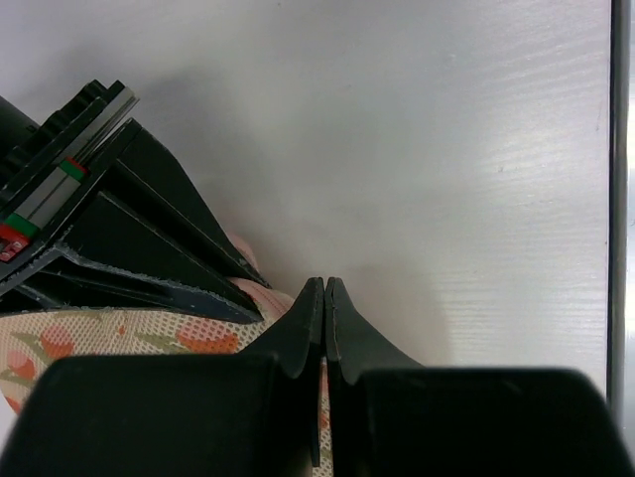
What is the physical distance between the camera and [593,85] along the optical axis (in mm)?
144

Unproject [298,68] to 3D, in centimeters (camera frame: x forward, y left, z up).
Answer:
(18.0, 1.1, 7.7)

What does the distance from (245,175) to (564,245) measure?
0.155 meters

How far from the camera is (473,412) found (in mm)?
32

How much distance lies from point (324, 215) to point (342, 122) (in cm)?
4.6

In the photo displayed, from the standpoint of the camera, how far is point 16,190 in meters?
0.100

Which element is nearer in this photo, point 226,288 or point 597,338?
point 226,288

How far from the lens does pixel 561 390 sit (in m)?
0.033

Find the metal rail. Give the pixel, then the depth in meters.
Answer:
[620,199], 0.153 meters

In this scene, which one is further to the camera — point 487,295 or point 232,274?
point 487,295

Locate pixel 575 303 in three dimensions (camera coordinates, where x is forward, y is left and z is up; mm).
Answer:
(171, -113, -31)

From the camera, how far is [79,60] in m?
0.219

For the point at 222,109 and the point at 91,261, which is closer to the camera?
the point at 91,261

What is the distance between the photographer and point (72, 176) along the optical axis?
4.35 inches

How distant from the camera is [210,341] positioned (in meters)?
0.177

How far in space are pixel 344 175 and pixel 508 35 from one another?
0.087m

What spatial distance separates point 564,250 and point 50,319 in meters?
0.263

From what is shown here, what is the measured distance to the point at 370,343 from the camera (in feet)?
0.280

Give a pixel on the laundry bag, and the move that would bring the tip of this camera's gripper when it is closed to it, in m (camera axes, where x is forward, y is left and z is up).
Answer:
(120, 333), offset (0.048, 0.104, -0.031)
